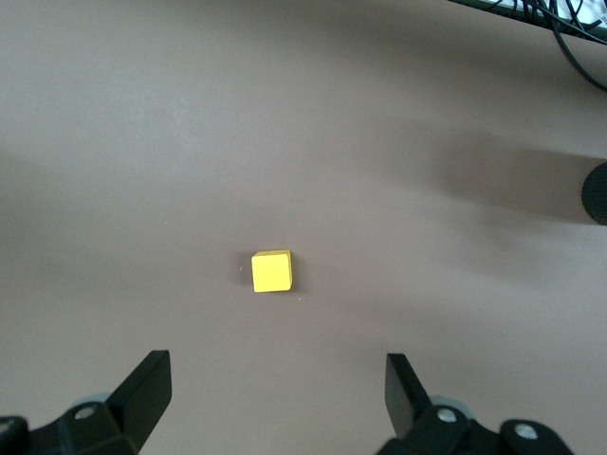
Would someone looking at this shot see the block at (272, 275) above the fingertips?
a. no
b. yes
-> b
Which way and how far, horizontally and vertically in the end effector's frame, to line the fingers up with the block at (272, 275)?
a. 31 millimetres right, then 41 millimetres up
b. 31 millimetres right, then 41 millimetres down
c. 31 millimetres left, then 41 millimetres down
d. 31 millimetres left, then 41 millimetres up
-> c
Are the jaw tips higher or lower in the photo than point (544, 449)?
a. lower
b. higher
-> b
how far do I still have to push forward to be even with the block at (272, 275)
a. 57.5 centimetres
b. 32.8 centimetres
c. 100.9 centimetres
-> b
